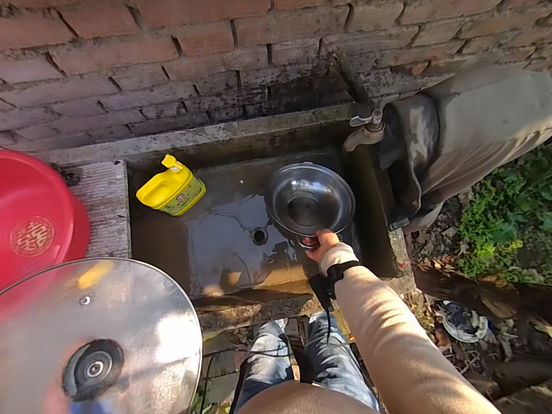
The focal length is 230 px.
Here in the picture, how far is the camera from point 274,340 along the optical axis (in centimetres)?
77.3

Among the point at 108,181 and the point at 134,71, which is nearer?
the point at 134,71

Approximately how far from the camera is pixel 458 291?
28.36 inches

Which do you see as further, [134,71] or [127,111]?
[127,111]

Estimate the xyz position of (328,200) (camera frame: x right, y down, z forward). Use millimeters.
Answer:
(169, -21, 750)

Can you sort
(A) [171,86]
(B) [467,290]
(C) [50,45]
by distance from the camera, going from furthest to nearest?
(B) [467,290]
(A) [171,86]
(C) [50,45]

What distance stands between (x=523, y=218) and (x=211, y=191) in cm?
165.7

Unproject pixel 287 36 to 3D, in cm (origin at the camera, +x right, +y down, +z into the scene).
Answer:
(2.5, -37.5, 51.2)

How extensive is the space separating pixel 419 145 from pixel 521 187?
1460 mm

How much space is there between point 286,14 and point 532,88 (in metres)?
0.42

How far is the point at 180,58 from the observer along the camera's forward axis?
522 millimetres

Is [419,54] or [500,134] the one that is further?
[419,54]

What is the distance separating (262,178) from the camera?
83.7 cm

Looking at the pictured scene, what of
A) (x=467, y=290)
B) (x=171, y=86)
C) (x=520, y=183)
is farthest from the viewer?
(x=520, y=183)

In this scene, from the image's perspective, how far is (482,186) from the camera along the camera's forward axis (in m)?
1.35

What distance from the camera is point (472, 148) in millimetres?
347

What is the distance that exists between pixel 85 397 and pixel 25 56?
1.971ft

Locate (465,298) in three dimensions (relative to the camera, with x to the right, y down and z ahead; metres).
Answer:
(0.586, 0.284, 0.720)

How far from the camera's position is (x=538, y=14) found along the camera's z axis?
0.58m

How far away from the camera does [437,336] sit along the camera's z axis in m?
1.22

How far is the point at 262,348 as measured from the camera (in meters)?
0.72

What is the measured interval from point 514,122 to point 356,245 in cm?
53.3

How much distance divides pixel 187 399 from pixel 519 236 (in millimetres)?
1775
